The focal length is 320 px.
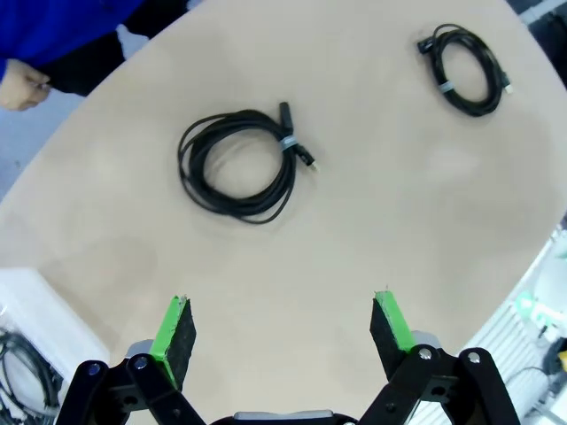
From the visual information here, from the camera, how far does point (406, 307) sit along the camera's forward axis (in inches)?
15.01

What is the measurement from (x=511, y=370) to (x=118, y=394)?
84.0cm

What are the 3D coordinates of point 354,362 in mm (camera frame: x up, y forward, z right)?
(-185, 379, 94)

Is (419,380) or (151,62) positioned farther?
(151,62)

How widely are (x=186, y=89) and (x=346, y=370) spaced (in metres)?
0.402

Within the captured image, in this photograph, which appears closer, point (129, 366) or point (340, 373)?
point (129, 366)

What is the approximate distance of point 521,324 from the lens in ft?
1.837

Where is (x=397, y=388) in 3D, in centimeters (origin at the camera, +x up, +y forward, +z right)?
(-4.9, 8.1, 3.4)

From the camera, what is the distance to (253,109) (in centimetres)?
35.5

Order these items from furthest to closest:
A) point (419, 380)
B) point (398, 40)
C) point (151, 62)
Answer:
point (398, 40), point (151, 62), point (419, 380)

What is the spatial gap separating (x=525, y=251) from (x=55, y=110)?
1716 mm

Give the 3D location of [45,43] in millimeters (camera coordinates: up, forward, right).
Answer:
(270, 342, -363)

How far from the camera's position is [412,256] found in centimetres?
37.9

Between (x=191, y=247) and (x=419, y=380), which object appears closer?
(x=419, y=380)

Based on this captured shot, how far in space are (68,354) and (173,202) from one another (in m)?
0.209

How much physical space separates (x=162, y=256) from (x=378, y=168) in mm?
275

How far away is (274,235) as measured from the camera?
36.3 centimetres

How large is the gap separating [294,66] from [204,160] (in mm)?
157

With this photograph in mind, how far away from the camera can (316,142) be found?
36.4 cm

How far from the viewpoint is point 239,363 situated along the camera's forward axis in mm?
366

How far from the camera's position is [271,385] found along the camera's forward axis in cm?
37.0

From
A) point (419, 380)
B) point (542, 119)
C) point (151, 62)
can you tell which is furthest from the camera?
point (542, 119)

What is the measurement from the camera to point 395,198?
1.226 ft
